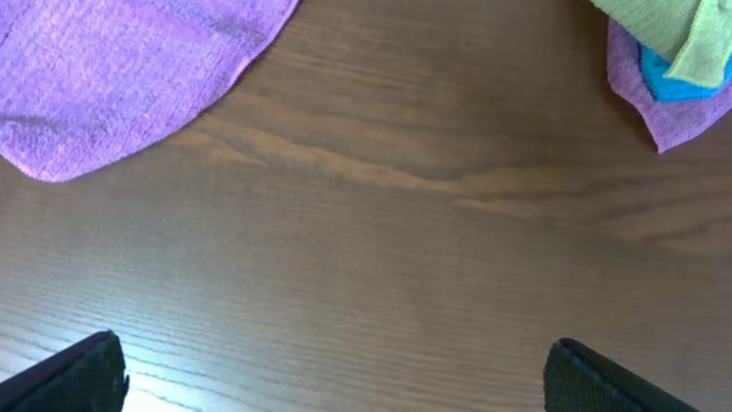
**Do we move right or left to line up with the purple cloth at (63, 49)?**
left

**Looking at the wrist camera feed, what's the up/down separation between the purple cloth at (63, 49) and the gripper's pointing line?**
3.5 centimeters up

**What distance along the pointing axis separates the jaws from the purple cloth at (63, 49)?**
27.7 centimeters

